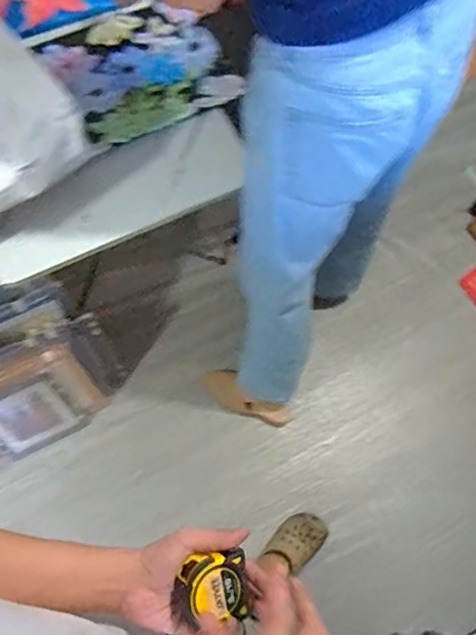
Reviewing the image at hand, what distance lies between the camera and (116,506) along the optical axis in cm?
134.4

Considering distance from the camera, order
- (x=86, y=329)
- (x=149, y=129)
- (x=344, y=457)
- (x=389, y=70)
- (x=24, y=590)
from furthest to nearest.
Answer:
1. (x=344, y=457)
2. (x=86, y=329)
3. (x=149, y=129)
4. (x=389, y=70)
5. (x=24, y=590)

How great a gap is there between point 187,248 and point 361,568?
3.257 ft

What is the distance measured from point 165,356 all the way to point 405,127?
3.081ft

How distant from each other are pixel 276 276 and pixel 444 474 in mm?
790

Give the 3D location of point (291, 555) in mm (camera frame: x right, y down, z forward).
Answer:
(131, 589, 1248)

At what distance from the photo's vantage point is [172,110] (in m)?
0.99

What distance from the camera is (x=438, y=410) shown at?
142.8 cm

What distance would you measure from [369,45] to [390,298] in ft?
3.19

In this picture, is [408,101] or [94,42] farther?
[94,42]

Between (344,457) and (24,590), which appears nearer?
(24,590)

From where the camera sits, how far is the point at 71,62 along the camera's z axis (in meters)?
1.01

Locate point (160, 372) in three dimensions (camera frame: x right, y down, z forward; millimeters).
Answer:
(-218, 161, 1468)

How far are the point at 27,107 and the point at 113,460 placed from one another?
0.90 meters

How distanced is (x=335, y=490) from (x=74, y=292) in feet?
2.73

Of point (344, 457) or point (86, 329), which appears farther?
point (344, 457)

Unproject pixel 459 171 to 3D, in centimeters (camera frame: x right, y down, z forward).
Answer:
(67.0, -43.3, 164.0)

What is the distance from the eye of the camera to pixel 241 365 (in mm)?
1395

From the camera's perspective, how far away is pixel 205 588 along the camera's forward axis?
457 millimetres

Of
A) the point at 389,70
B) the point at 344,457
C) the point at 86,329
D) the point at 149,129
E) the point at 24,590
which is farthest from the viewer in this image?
the point at 344,457

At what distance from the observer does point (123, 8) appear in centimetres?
105.9

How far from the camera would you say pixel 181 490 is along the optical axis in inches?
53.52

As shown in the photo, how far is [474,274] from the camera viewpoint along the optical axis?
161.1 centimetres
